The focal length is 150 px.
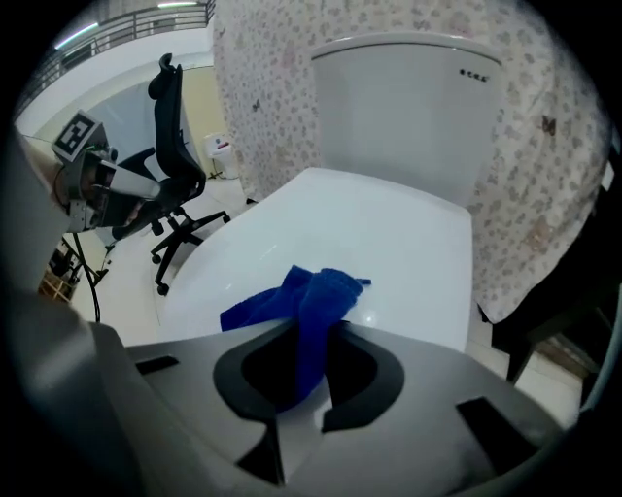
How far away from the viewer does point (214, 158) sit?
5.635 ft

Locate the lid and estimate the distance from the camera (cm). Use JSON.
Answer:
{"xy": [389, 243], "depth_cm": 17.3}

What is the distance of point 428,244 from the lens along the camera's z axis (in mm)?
160

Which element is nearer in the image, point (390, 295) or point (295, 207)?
point (390, 295)

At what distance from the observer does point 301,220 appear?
8.87 inches

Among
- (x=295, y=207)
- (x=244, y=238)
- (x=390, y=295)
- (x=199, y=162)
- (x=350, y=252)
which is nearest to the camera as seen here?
(x=390, y=295)

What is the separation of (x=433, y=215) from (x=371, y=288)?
0.518 ft

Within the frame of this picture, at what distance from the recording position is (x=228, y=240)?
22.2 cm

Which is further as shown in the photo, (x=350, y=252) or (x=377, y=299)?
(x=350, y=252)

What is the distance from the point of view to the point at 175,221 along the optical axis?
0.708 metres

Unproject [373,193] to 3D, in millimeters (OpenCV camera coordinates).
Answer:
(107, -89, 234)

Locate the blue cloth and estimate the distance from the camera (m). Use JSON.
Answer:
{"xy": [309, 309], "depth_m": 0.088}

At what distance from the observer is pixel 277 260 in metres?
0.184

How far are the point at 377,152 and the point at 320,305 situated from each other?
1.013 feet

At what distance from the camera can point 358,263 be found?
164 millimetres

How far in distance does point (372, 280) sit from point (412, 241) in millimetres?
80

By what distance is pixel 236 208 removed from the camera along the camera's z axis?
47.12 inches

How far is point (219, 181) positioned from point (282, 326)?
247.0 centimetres

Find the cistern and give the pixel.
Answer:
(409, 106)

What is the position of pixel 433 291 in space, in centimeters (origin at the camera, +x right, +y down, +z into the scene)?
(12.9, 4.8, 12.5)
